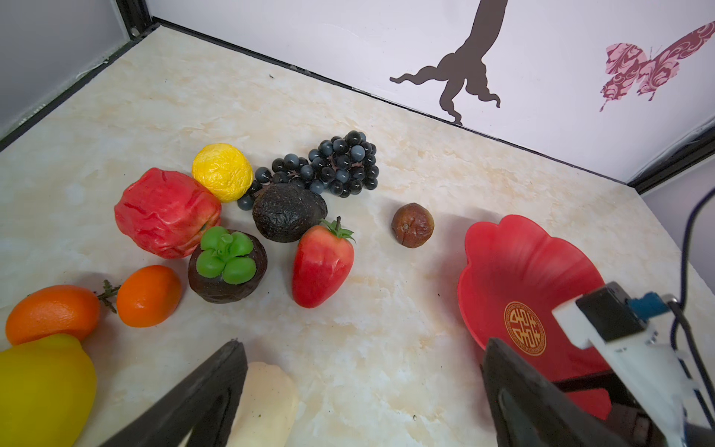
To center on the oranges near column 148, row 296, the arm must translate left.
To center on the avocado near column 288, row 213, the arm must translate left.
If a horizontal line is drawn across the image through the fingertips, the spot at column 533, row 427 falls below it.
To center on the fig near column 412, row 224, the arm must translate right.
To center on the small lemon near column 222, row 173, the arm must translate left.
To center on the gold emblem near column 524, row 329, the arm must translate right.
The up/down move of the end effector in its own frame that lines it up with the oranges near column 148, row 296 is 4.8 cm down.
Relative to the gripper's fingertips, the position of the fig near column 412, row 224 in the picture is higher.
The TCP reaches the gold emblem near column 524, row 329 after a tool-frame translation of 20.3 cm to the right, 17.1 cm down and 15.4 cm forward.
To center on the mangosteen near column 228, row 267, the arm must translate left.
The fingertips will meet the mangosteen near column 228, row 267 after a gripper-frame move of 10.4 cm to the left, 3.5 cm down and 9.5 cm forward.
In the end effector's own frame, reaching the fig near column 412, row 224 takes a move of 6.2 cm to the right, 5.6 cm down and 19.8 cm forward.
